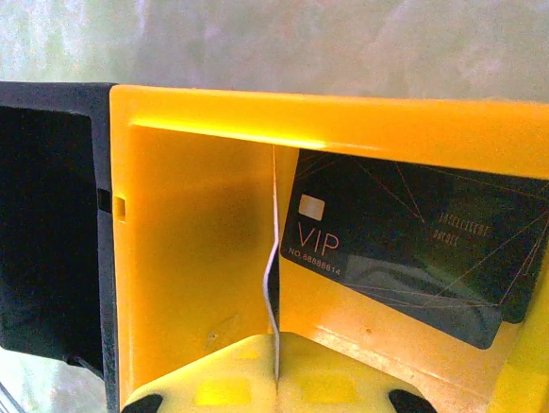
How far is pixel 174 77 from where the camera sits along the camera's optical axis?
0.645 feet

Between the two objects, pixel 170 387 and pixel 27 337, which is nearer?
pixel 170 387

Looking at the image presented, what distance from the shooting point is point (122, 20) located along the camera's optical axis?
214 mm

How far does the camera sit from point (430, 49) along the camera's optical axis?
0.411 feet

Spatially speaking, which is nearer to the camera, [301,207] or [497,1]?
[497,1]

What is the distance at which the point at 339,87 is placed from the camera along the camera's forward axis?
146mm

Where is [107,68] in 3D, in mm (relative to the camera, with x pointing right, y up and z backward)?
(-106, 87, -230)

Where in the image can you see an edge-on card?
(273, 264)

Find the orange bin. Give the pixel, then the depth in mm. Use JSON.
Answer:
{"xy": [191, 264], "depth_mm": 129}

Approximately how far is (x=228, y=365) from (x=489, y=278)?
0.301 feet

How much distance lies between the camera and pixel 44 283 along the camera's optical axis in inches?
8.08

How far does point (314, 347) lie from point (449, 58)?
10.3 centimetres

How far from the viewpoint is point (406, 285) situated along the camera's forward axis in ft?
0.446

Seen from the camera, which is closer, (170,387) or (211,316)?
(170,387)

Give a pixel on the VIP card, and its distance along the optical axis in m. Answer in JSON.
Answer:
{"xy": [417, 254], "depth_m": 0.131}

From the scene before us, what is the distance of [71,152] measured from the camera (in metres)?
0.202

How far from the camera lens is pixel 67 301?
21.6 cm

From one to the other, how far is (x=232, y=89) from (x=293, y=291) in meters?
0.099

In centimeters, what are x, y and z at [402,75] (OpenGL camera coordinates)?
(4.6, 4.7, -13.2)

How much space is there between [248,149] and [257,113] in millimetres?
61
